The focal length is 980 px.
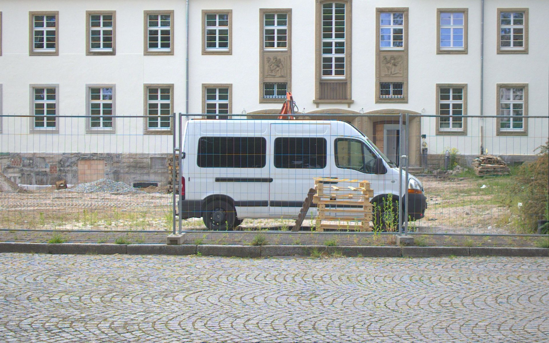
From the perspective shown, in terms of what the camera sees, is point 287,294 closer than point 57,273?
Yes

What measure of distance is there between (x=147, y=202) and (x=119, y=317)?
2472 centimetres

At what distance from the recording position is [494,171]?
4052 centimetres

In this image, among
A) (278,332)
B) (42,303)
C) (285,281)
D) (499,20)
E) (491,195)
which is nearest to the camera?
(278,332)

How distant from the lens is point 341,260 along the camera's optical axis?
14419 millimetres

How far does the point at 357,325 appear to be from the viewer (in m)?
8.42

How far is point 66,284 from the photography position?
1096cm

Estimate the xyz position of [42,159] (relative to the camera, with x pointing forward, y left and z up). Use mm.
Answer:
(50251, 11793, 411)

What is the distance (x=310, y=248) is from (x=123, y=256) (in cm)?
283

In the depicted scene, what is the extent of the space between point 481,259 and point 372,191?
3.46 metres

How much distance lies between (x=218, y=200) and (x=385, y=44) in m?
29.3

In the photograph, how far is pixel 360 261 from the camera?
14.1 metres

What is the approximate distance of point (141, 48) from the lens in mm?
49730

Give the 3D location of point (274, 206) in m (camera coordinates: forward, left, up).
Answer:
(20.71, -0.04, -0.82)

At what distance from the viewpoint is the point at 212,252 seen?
48.9 ft

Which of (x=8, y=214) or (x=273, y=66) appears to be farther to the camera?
(x=273, y=66)

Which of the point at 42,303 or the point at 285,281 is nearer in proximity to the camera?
the point at 42,303

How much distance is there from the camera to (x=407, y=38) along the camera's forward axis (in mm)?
48675

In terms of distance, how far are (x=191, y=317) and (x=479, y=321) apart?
101 inches

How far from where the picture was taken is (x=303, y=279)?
11.2 m

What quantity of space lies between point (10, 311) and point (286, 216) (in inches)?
477

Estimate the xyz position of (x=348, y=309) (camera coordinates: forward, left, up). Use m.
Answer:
(9.31, -0.72, -1.33)

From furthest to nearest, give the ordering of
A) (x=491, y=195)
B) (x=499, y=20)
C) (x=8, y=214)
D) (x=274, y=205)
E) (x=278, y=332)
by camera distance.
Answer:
1. (x=499, y=20)
2. (x=491, y=195)
3. (x=8, y=214)
4. (x=274, y=205)
5. (x=278, y=332)
